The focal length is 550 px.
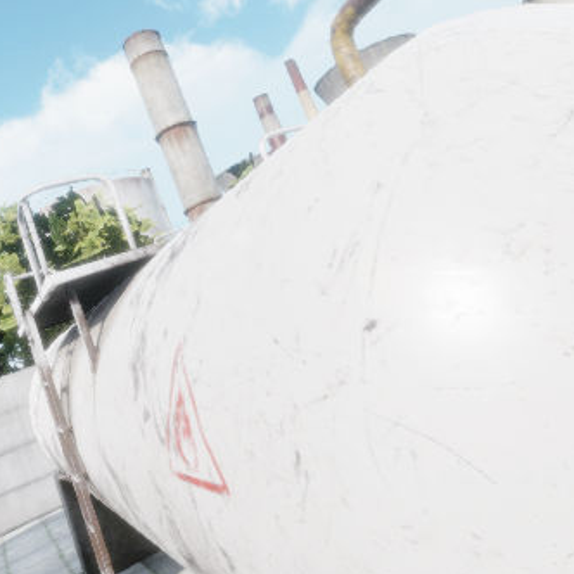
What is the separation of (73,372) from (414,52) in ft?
15.8

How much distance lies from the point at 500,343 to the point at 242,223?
1219mm

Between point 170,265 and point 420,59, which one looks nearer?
point 420,59

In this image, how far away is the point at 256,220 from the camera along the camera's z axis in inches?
89.5

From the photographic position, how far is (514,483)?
1.49m

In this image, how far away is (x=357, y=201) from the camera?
1768 millimetres

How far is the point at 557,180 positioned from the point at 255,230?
106 centimetres

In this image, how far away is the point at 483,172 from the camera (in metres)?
1.65

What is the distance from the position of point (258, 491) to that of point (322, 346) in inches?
27.5

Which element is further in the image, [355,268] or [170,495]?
[170,495]

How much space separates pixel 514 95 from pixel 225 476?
67.2 inches

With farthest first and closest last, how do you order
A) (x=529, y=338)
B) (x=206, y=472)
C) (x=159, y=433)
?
(x=159, y=433) > (x=206, y=472) > (x=529, y=338)

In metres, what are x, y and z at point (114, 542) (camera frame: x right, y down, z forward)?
(-2.85, 4.09, 9.13)

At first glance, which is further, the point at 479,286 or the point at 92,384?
the point at 92,384

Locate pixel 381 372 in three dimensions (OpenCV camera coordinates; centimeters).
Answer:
(23, 22, 160)

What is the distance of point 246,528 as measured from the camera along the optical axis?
7.37 ft

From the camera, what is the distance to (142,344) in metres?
3.35

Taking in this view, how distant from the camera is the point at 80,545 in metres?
8.85

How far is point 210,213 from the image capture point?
3298 millimetres

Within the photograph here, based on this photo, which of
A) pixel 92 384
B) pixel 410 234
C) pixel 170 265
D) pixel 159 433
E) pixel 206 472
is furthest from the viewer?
pixel 92 384

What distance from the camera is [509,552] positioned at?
1.50 m

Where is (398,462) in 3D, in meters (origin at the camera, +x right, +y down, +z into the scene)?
(0.27, 0.44, 1.57)

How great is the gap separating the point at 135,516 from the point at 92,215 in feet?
53.1
